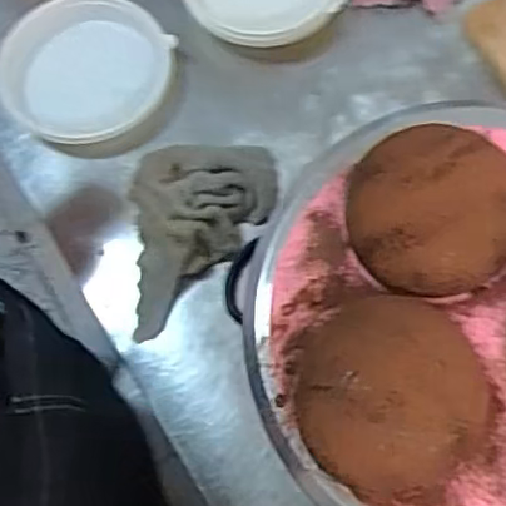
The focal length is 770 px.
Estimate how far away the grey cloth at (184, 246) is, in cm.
61.6
